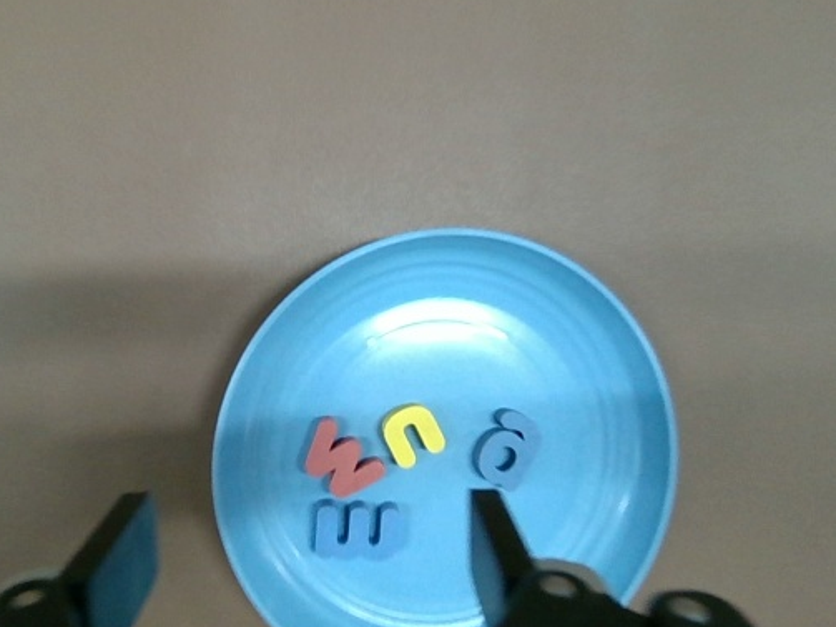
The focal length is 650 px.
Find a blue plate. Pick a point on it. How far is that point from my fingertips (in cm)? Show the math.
Where the fingertips would meet: pixel (311, 508), depth ≈ 16.4 cm
Blue plate: pixel (471, 325), depth ≈ 28.7 cm
Ahead = object depth - fingertip depth = 28.7 - 16.4 = 12.3 cm
Right of the fingertips ≈ 6.3 cm
Down from the fingertips ≈ -3.7 cm
Straight-line distance = sqrt(ahead^2 + right^2 + down^2) = sqrt(12.3^2 + 6.3^2 + (-3.7)^2) = 14.3 cm
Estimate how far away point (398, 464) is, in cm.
28.4
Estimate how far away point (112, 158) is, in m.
0.275
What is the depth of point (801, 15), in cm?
30.8
